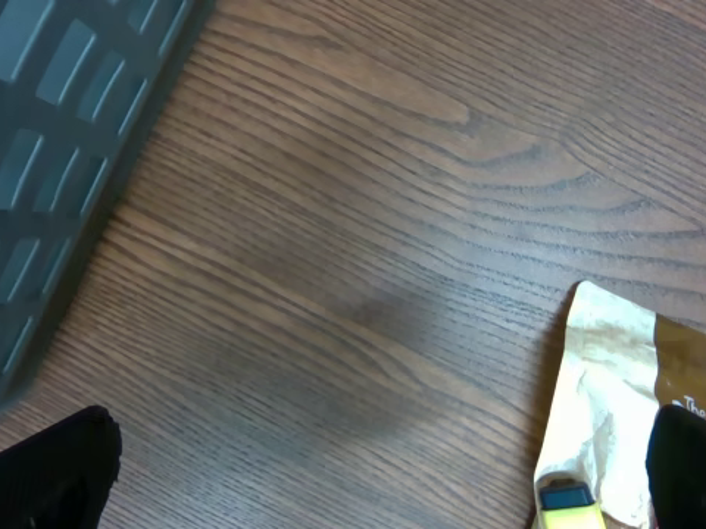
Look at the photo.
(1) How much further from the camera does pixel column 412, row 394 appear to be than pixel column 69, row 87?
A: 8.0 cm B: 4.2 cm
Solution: A
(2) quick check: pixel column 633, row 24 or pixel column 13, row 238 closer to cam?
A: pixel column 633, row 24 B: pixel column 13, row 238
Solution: B
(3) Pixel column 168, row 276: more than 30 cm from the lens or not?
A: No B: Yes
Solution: A
